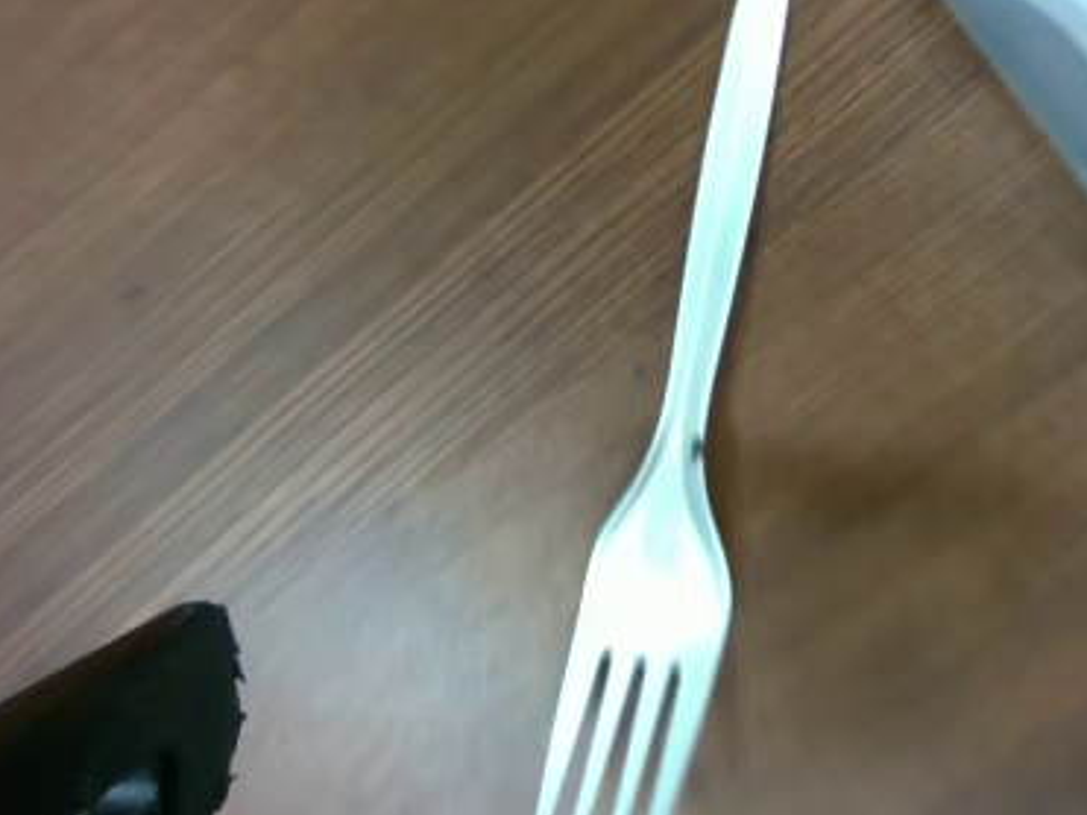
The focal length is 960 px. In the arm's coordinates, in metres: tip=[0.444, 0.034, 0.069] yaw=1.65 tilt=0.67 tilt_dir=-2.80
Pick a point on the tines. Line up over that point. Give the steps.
Tines: at (660, 734)
Spot straight below the gripper: (758, 579)
Gap right in the picture ≈ -0.017 m
Gap up in the picture ≈ -0.027 m
Picture right, in the arm's axes = (cos(yaw), sin(yaw)) = (cos(1.65), sin(1.65)) = (-0.079, 0.997)
Picture up, in the arm's axes = (-sin(yaw), cos(yaw)) = (-0.997, -0.079)
Move = gap right × picture right + gap up × picture up = -0.017 × (-0.079, 0.997) + (-0.027) × (-0.997, -0.079) = (0.028, -0.015) m
New position = tip + move = (0.444, 0.034) + (0.028, -0.015) = (0.472, 0.019) m
Distance to move = √(0.028² + (-0.015)²) = 0.032 m
Already lined up (within 0.02 m)? 0.032 ≥ 0.02, so no
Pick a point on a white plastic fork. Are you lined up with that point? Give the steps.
White plastic fork: at (684, 458)
Spot straight below the gripper: (758, 579)
Gap right in the picture ≈ -0.013 m
Gap up in the picture ≈ 0.022 m
Picture right, in the arm's axes = (cos(yaw), sin(yaw)) = (cos(1.65), sin(1.65)) = (-0.079, 0.997)
Picture up, in the arm's axes = (-sin(yaw), cos(yaw)) = (-0.997, -0.079)
Move = gap right × picture right + gap up × picture up = -0.013 × (-0.079, 0.997) + 0.022 × (-0.997, -0.079) = (-0.021, -0.015) m
New position = tip + move = (0.444, 0.034) + (-0.021, -0.015) = (0.423, 0.019) m
Distance to move = √((-0.021)² + (-0.015)²) = 0.026 m
Lined up (within 0.02 m)? 0.026 ≥ 0.02, so no
